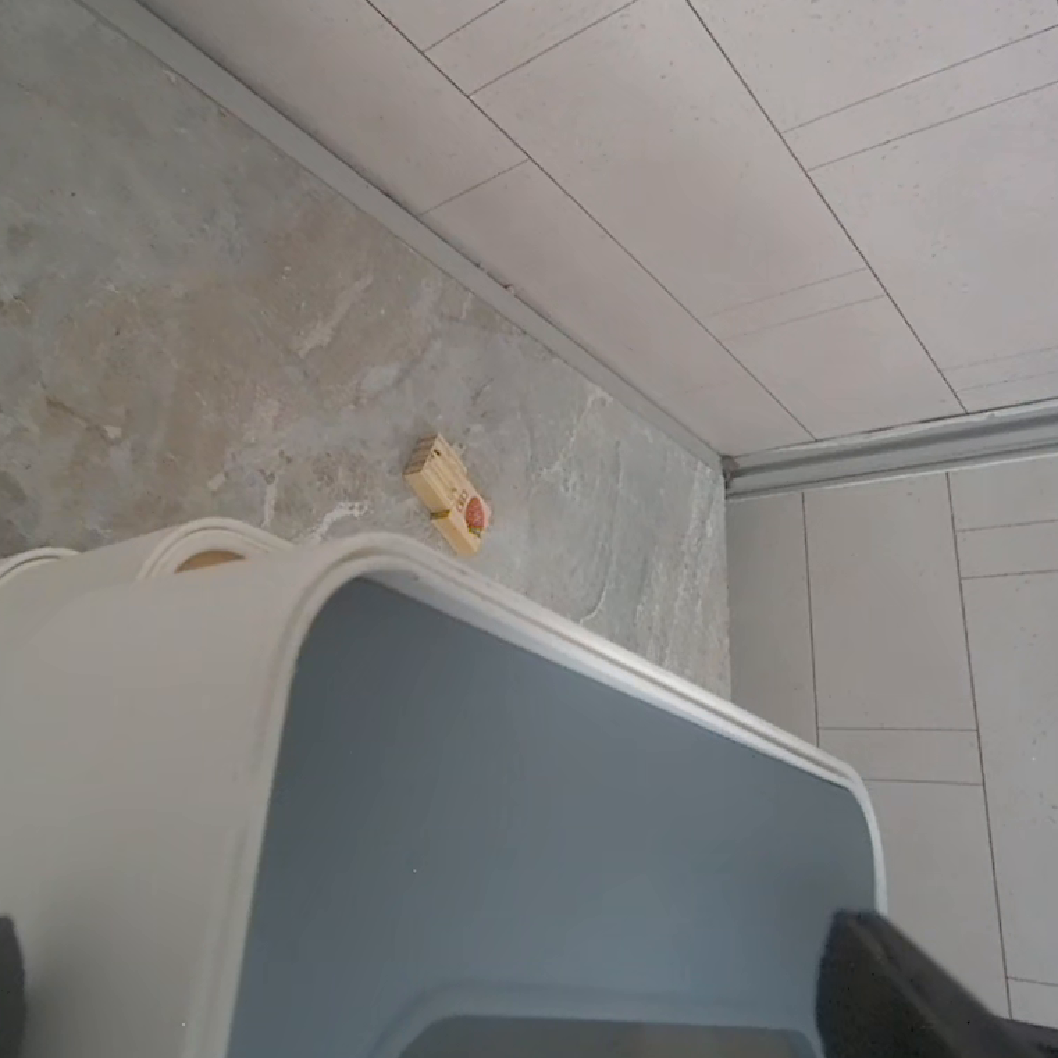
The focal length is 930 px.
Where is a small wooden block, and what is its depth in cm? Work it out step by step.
Position in the image: (449, 497)
Edges: (419, 446), (482, 546)
Span in pixels = √((482 - 419)² + (546 - 446)²) = 118 px
True span ≈ 6.8 cm
Depth = focal length × true span / span in pixels = 930 × 6.8 / 118 = 53.6 cm
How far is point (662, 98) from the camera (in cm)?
48.2
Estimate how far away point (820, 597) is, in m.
0.813
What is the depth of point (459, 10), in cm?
44.5
